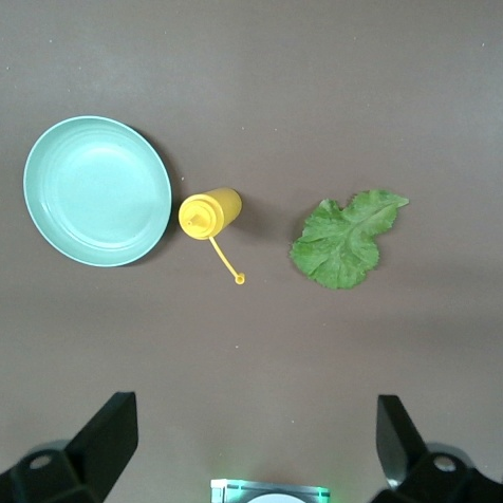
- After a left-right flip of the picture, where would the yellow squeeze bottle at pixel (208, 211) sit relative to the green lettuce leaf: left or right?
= right
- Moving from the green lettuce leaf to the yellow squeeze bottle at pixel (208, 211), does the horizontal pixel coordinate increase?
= no
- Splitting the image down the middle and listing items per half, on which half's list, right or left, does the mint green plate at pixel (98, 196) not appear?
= right
